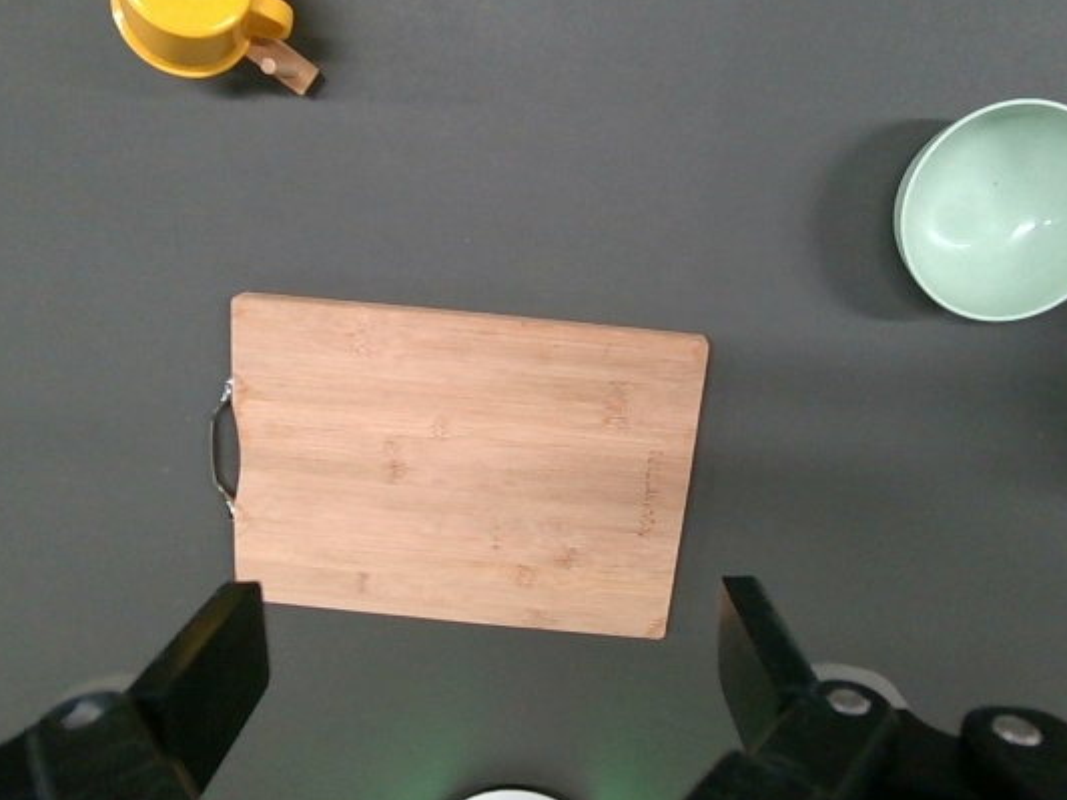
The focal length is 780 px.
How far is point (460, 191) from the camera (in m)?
0.53
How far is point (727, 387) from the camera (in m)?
0.56
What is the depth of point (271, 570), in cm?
59.1
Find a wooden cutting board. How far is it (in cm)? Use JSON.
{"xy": [482, 468], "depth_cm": 56.6}
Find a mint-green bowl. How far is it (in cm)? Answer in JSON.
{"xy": [1011, 201], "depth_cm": 51.1}
